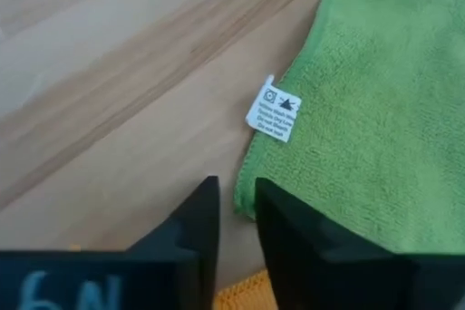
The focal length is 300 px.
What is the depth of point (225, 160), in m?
0.117
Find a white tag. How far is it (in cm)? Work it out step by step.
Pixel: (274, 110)
Opposite edges: (255, 97), (296, 119)
Span in the image = sqrt((296 - 255)^2 + (119 - 97)^2) = 47 px
Physical span ≈ 2.0 cm
Depth = focal length * physical span / span in the image = 300 * 2.0 / 47 = 12.8 cm
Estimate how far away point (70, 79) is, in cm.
10.2
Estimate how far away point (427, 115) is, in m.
0.153
